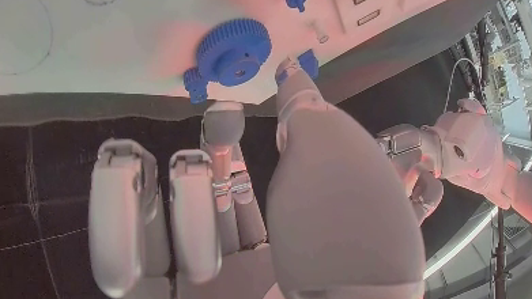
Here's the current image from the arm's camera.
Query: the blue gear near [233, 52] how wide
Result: Close to 5.7 centimeters.
